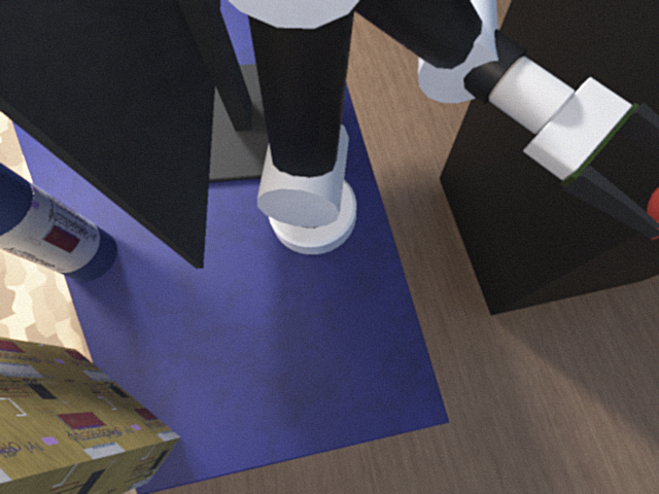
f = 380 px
Prompt: What's the distance to pixel <545, 473> from the camera position? Measure in metres. Roughly is fine. Just the number.
Response: 1.12

Prompt: What's the distance to the monitor at <136, 103> from the camera position? Measure in metres. Roughly is fine. Just the number.
Response: 0.29

Prompt: What's the distance to pixel <354, 170> from the camera position? Measure in metres. Roughly is fine. Just the number.
Response: 0.55

Prompt: What's the distance to pixel <252, 147> from the camera position? Measure in metres. Roughly is fine. Just the number.
Response: 0.57

Prompt: What's the distance to pixel <220, 210> from the camera position? Measure in metres. Roughly is fine. Just the number.
Response: 0.54

Prompt: What's the distance to pixel <559, 145> from the camera position? Measure in metres. Roughly is fine. Just the number.
Response: 0.40

